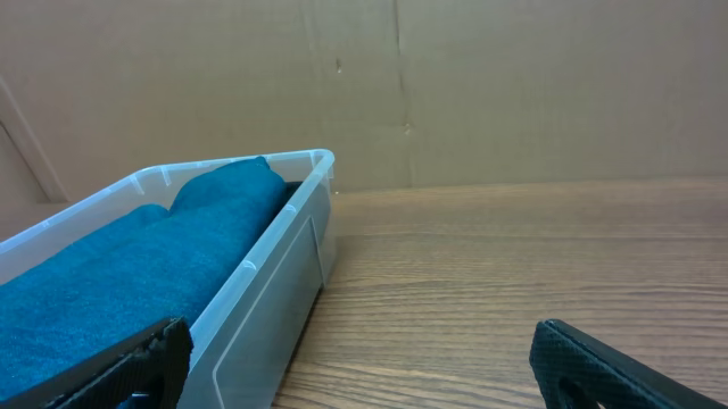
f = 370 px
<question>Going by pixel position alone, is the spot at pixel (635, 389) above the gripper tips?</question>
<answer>No</answer>
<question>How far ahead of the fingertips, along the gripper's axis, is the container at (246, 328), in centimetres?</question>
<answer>11.6 centimetres</answer>
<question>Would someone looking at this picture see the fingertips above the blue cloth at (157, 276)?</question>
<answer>No</answer>
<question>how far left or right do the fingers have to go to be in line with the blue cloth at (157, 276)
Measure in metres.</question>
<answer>0.141 metres left</answer>
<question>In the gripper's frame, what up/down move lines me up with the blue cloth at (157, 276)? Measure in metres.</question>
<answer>0.080 metres down</answer>
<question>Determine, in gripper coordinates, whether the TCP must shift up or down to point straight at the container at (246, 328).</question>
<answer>Down</answer>
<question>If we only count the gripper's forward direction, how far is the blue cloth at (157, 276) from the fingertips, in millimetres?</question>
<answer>137 millimetres</answer>
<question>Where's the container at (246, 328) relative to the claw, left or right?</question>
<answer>Left</answer>
